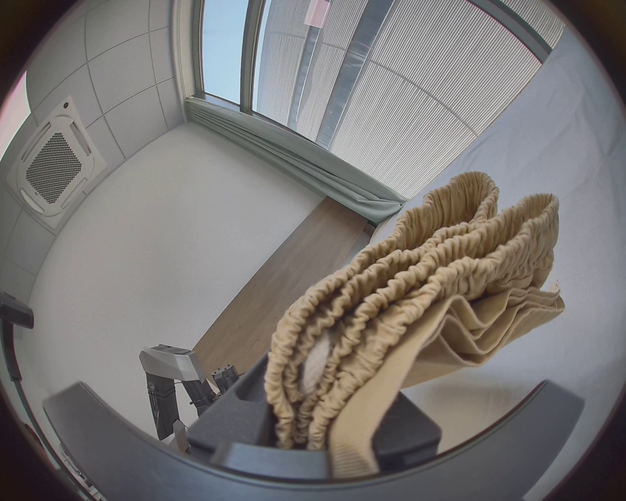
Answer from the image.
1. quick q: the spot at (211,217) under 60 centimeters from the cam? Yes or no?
No
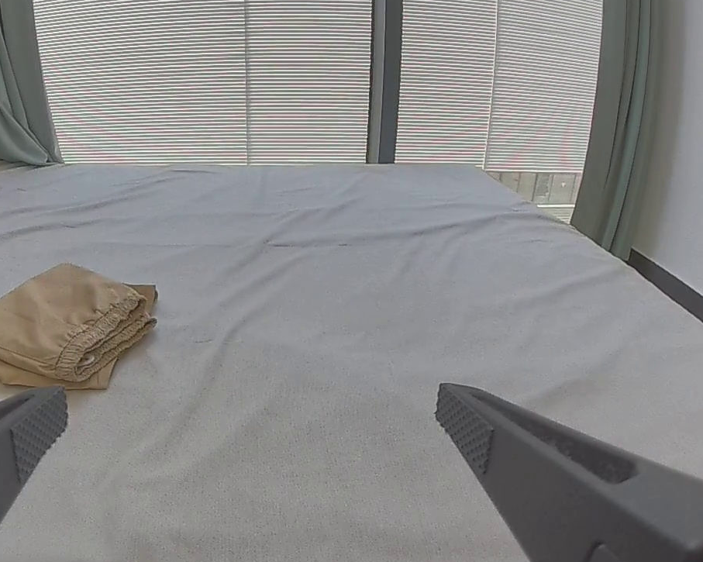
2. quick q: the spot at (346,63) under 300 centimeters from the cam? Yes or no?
Yes
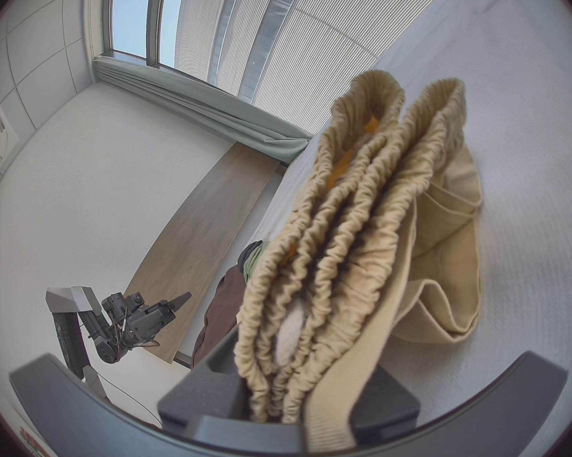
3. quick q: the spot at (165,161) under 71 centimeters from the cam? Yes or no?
No
